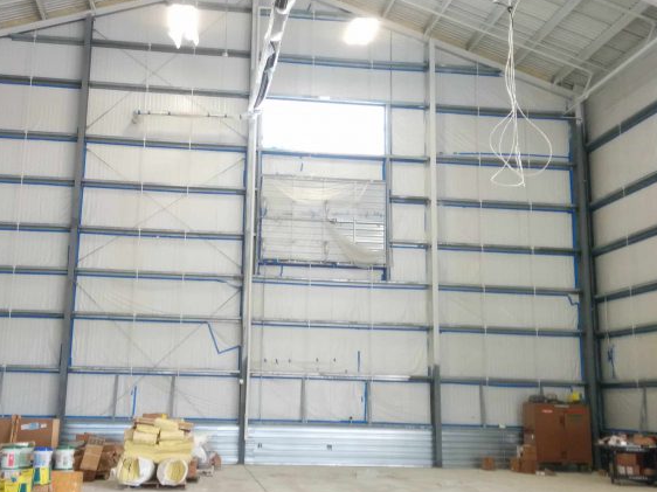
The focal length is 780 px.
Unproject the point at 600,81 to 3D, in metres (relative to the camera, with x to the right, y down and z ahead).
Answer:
(6.44, -3.92, 18.86)

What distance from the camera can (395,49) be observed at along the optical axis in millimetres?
20464

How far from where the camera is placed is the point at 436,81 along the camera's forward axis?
2041cm

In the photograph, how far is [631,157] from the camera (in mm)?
18552

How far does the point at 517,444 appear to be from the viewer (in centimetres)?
1910

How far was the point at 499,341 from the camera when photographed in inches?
765

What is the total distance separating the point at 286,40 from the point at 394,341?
26.7ft

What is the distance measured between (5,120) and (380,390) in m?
11.1

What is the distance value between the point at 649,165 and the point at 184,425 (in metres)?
11.6

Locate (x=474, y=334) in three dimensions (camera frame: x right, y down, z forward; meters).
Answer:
(3.54, 2.16, 19.38)

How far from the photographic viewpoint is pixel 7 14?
17.9 meters

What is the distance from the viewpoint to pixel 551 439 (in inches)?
722

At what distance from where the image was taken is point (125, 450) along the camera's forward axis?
13.5 m

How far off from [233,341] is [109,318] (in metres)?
2.95

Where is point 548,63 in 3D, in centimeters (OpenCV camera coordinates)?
(558, -464, 2006)

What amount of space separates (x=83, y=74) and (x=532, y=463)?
1392 cm

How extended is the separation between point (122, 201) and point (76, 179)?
1.19 m

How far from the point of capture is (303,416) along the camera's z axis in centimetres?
1840
